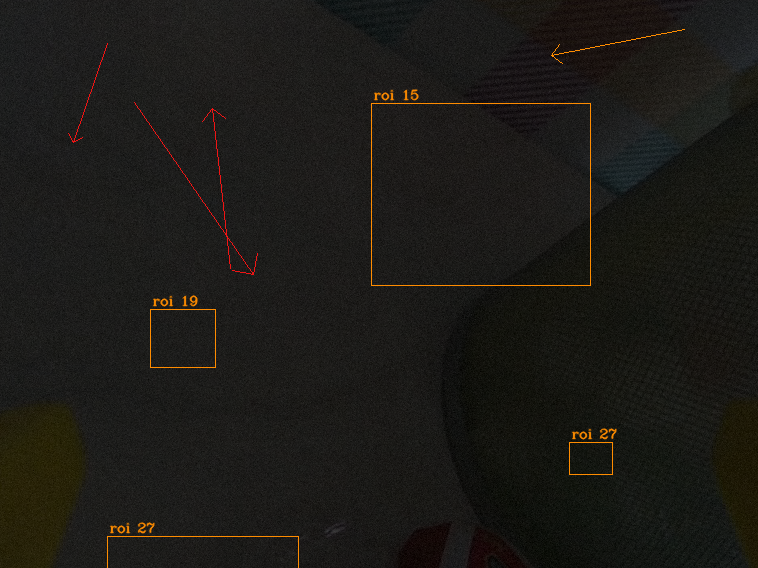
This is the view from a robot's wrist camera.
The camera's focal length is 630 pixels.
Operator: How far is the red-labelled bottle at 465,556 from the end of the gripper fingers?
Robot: 0.218 metres
